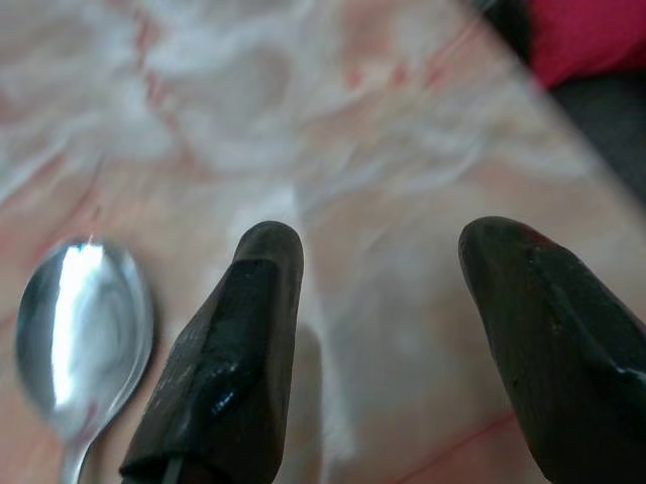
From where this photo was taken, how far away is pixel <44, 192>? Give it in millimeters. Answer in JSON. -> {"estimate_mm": 178}
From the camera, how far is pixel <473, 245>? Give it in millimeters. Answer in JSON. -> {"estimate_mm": 94}
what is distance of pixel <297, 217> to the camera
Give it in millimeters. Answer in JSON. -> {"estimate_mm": 158}
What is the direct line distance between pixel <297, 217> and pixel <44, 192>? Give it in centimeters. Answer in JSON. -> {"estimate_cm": 11.6}
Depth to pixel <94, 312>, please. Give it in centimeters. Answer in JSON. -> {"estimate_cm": 12.2}
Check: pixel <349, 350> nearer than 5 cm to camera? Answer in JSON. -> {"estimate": false}
